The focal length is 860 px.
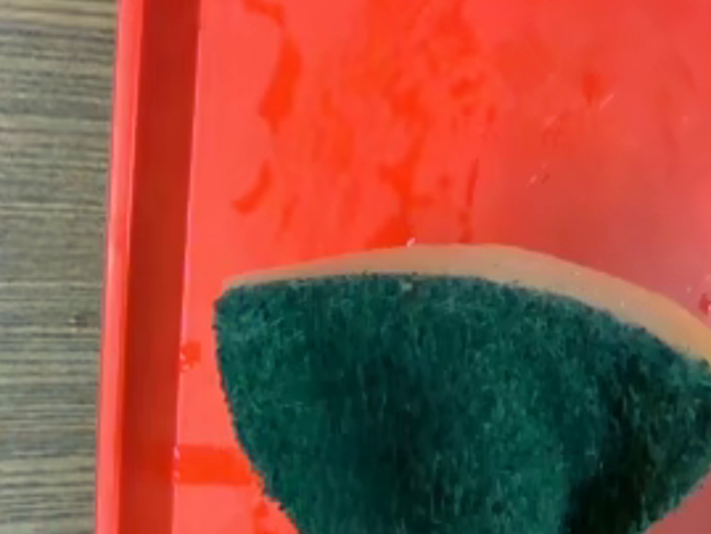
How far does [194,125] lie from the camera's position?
175 mm

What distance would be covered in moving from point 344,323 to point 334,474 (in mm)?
15

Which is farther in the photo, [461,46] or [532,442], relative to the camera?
[461,46]

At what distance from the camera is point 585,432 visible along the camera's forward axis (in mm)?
81

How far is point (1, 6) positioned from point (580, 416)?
0.138m

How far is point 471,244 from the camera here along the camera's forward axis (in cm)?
18.6

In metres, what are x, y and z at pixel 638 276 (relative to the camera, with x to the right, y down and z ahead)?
(0.066, 0.002, 0.194)

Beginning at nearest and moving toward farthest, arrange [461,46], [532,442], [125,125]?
[532,442] → [125,125] → [461,46]

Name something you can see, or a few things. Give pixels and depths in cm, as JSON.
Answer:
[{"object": "tray floor", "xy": [646, 75], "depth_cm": 19.3}, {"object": "sponge", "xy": [474, 445], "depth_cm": 7.9}]

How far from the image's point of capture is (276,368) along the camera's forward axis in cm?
8.6

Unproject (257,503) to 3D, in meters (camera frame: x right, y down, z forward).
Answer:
(-0.020, 0.050, 0.178)

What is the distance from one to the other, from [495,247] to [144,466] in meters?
0.086

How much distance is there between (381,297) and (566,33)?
0.415 feet

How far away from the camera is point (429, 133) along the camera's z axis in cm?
18.4

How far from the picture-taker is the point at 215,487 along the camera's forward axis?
0.176 metres

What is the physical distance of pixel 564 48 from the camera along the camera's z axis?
0.190m

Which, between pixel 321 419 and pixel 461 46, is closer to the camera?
pixel 321 419

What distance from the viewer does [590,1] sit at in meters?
0.190
